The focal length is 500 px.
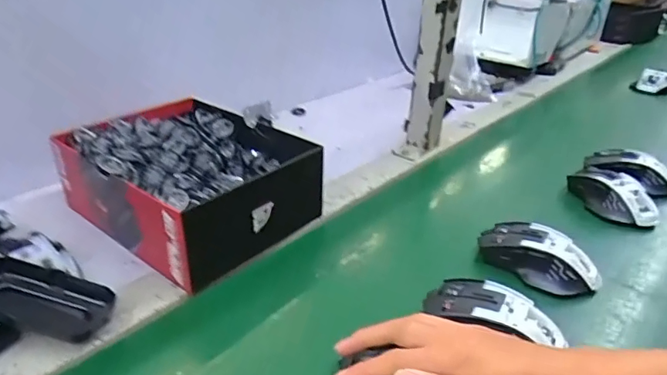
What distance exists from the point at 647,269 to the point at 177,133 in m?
0.54

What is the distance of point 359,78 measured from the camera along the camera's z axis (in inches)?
40.26

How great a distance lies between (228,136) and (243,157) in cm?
3.1

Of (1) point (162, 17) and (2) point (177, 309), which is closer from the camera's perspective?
(2) point (177, 309)

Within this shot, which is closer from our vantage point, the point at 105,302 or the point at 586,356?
the point at 586,356

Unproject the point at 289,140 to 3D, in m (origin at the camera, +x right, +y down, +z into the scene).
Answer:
(-0.051, -0.053, 0.569)

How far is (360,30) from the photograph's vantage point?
915 millimetres

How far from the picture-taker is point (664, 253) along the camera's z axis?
1.791ft

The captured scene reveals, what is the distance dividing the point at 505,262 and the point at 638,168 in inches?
11.58

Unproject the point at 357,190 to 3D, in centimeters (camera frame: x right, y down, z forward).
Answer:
(3.0, 0.3, 63.8)

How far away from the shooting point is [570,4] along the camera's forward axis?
1.08 m

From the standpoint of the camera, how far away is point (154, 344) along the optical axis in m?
0.41

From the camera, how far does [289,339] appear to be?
0.46 meters

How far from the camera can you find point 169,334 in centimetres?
42.3

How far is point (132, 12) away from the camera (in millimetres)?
937

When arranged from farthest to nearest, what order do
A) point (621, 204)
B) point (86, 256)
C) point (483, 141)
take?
point (483, 141) > point (621, 204) > point (86, 256)

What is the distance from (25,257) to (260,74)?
2.234 feet

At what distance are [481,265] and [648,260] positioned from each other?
0.18 meters

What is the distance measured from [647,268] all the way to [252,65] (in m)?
0.79

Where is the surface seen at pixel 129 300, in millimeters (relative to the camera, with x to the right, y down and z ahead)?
(-182, 101, 444)

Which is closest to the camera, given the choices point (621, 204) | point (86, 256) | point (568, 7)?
point (86, 256)

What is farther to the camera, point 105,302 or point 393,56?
point 393,56

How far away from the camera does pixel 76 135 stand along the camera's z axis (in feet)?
1.77
